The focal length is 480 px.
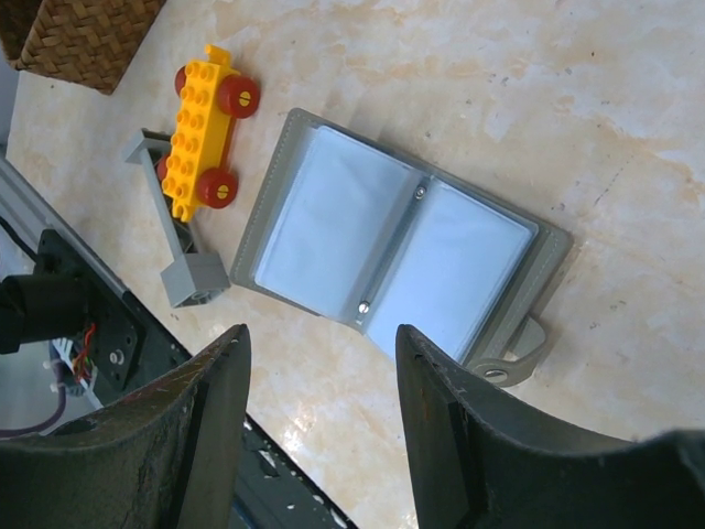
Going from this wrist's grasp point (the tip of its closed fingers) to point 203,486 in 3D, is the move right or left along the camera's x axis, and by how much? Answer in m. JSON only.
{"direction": "left", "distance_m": 0.019}

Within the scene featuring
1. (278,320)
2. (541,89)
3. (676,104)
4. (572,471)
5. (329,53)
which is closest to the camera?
(572,471)

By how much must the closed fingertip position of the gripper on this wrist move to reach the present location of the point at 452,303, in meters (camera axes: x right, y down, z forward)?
(0.058, -0.002, 0.090)

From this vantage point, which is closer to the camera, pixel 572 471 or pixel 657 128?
pixel 572 471

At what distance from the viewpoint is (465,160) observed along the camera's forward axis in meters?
0.25

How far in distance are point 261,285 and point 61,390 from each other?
1.139ft

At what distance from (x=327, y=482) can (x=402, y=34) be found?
275 mm

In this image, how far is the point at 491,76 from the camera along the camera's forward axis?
237 mm

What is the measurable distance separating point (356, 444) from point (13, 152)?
1.770 feet

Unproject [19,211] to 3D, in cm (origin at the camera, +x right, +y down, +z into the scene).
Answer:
(-39.2, -6.3, 54.3)

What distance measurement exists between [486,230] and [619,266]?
5.8cm

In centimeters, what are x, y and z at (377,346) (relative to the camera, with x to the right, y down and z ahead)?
(1.4, 4.6, 26.8)

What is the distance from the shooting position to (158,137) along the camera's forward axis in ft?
1.19

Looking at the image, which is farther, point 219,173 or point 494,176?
point 219,173

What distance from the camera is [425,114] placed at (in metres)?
0.26

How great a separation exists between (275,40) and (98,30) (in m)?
0.16

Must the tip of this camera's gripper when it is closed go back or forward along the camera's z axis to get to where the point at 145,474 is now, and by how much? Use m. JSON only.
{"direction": "back", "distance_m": 0.087}

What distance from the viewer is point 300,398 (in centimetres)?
31.7

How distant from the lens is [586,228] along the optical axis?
0.22 meters

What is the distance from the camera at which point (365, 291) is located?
0.27 metres

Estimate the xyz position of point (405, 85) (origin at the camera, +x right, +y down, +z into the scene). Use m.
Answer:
(0.029, -0.098, 0.262)

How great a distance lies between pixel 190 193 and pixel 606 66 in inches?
10.03

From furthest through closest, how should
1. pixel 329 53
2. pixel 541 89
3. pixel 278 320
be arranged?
pixel 278 320
pixel 329 53
pixel 541 89

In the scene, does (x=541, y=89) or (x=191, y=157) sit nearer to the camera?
(x=541, y=89)

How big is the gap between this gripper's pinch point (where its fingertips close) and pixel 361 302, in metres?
0.12

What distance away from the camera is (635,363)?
0.682ft

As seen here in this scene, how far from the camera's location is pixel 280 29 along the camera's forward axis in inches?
12.23
